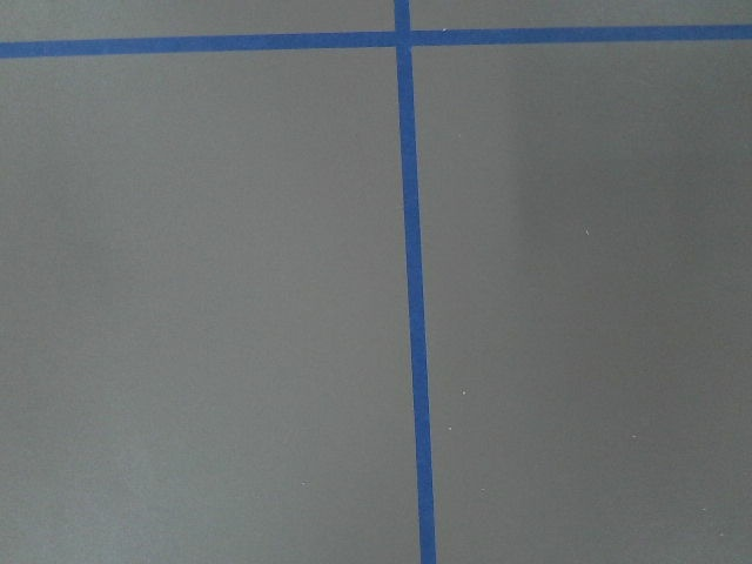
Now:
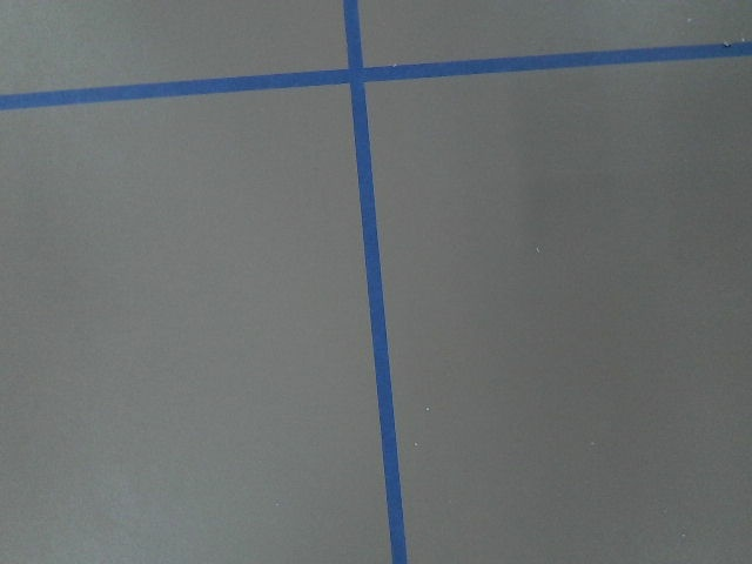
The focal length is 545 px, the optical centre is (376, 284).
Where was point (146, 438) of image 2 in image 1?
[165, 413]
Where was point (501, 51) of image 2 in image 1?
[556, 20]
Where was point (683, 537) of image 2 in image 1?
[719, 537]
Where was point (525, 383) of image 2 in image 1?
[565, 371]
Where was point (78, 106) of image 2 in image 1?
[105, 57]
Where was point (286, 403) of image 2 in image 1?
[314, 382]
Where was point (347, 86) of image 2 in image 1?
[393, 49]
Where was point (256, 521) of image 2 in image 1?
[278, 504]
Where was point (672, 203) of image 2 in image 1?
[727, 190]
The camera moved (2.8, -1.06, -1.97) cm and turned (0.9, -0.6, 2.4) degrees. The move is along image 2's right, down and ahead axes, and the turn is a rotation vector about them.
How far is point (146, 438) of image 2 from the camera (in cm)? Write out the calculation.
In image 1: (165, 413)
Lens distortion: small
With the camera's turn undone = (165, 413) rotated by (-0.9, 0.6, -2.4) degrees = (176, 430)
Parallax in x = 176 - 146 = 30 px
Pixels from centre = 176 - 376 = -200 px
Depth = (focal length · move right - pixels from centre · move ahead) / parallax = (545 · 2.8 - (-200) · (-1.97)) / 30 = (1526 - 394) / 30 = 1132 / 30 = 37.7 cm
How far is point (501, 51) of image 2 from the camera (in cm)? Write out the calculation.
In image 1: (556, 20)
Lens distortion: small
With the camera's turn undone = (556, 20) rotated by (-0.9, 0.6, -2.4) degrees = (550, 22)
Parallax in x = 550 - 501 = 49 px
Pixels from centre = 550 - 376 = 174 px
Depth = (focal length · move right - pixels from centre · move ahead) / parallax = (545 · 2.8 - 174 · (-1.97)) / 49 = (1526 - (-342.78)) / 49 = 1868.78 / 49 = 38.1 cm
